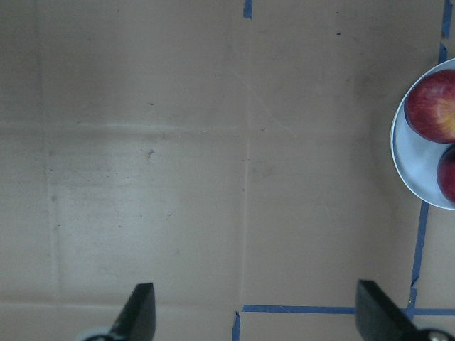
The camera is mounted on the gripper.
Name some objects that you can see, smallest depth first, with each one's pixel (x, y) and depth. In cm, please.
red apple: [429, 108], 33.9 cm
blue tape: [443, 50], 39.0 cm
white bowl: [416, 158], 40.3 cm
blue tape: [424, 206], 42.2 cm
blue tape: [436, 312], 44.5 cm
blue tape: [276, 309], 44.6 cm
blue tape: [409, 311], 44.6 cm

